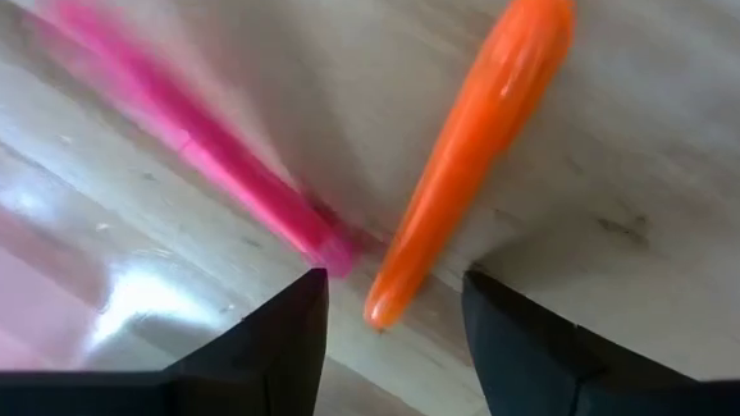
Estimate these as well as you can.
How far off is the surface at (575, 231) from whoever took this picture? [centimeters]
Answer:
Approximately 9.9 cm
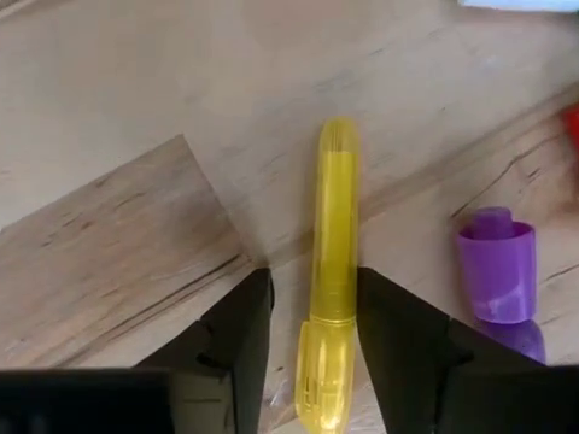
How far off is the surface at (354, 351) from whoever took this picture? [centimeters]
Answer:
Approximately 9.4 cm
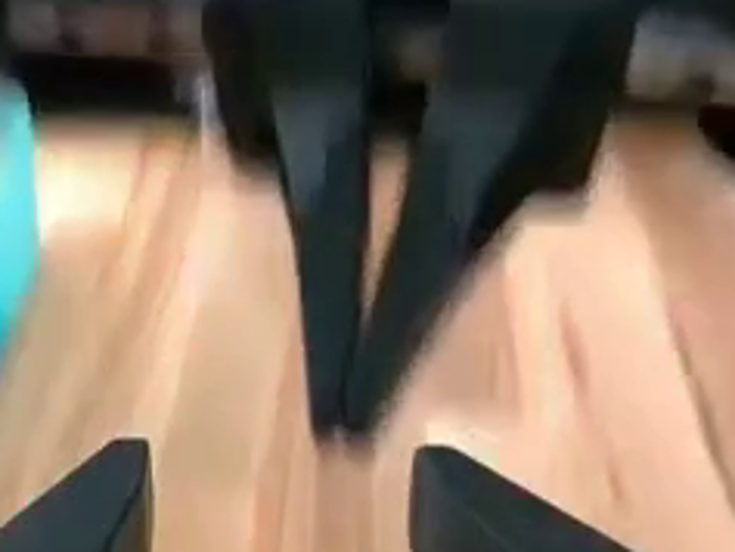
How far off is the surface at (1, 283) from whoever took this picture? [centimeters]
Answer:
Approximately 36.4 cm
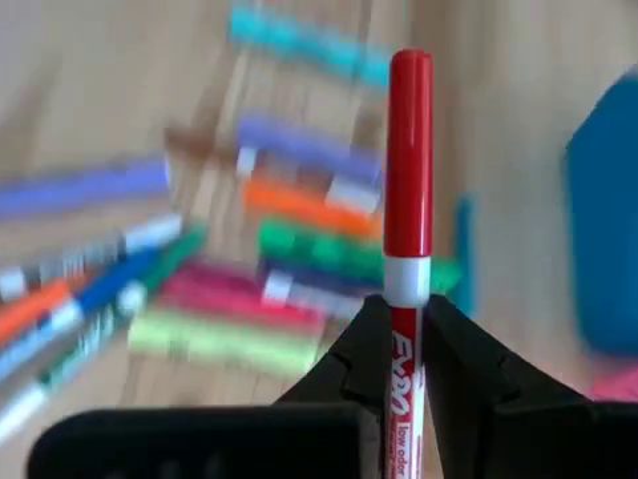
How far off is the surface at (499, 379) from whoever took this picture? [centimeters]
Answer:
Approximately 6.1 cm
